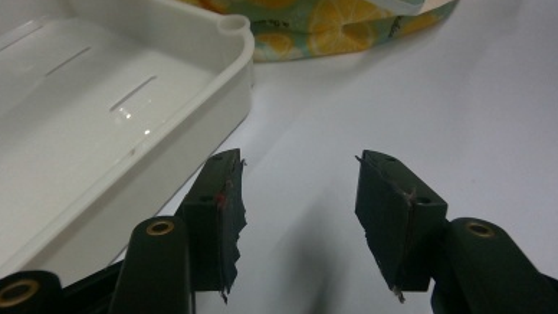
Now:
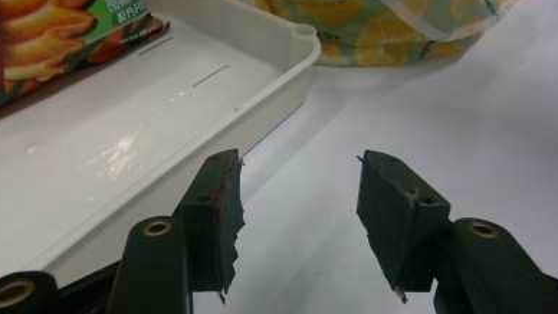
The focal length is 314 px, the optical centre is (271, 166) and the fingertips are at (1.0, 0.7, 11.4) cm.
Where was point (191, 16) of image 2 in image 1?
[110, 19]
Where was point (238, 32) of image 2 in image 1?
[161, 33]
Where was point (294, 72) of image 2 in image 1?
[227, 76]
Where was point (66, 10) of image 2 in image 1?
out of view
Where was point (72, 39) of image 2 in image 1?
out of view
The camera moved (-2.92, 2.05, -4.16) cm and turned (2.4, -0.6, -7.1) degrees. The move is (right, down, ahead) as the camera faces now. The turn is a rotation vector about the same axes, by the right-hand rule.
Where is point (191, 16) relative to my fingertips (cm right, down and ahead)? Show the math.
Same point in image 1: (110, 19)
Lens distortion: small
Corrected for the turn = (110, 19) rotated by (-2.4, 0.6, 7.1) degrees = (135, 17)
Parallax in x = 135 - 191 = -56 px
Pixels from centre = 135 - 271 = -136 px
Depth = (focal length × move right - pixels from centre × move ahead) / parallax = (314 × (-2.92) - (-136) × (-4.16)) / (-56) = (-916.88 - 565.76) / (-56) = -1482.64 / (-56) = 26.5 cm
Right of the camera = (x - centre x) × depth / focal length = (191 - 271) × 26.5 / 314 = -6.8 cm
Down from the camera = (y - centre y) × depth / focal length = (16 - 166) × 26.5 / 314 = -12.7 cm
Offset = (right, down, depth) - fingertips = (-6.8, -12.7, 26.5) - (1.0, 0.7, 11.4) = (-7.8, -13.4, 15.1) cm
Would the fingertips close on that exact spot? no
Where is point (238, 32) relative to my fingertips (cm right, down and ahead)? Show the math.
Same point in image 1: (161, 33)
Lens distortion: small
Corrected for the turn = (161, 33) rotated by (-2.4, 0.6, 7.1) degrees = (183, 37)
Parallax in x = 183 - 238 = -55 px
Pixels from centre = 183 - 271 = -88 px
Depth = (focal length × move right - pixels from centre × move ahead) / parallax = (314 × (-2.92) - (-88) × (-4.16)) / (-55) = (-916.88 - 366.08) / (-55) = -1282.96 / (-55) = 23.3 cm
Right of the camera = (x - centre x) × depth / focal length = (238 - 271) × 23.3 / 314 = -2.4 cm
Down from the camera = (y - centre y) × depth / focal length = (32 - 166) × 23.3 / 314 = -9.9 cm
Offset = (right, down, depth) - fingertips = (-2.4, -9.9, 23.3) - (1.0, 0.7, 11.4) = (-3.4, -10.6, 11.9) cm
Would the fingertips close on that exact spot? no
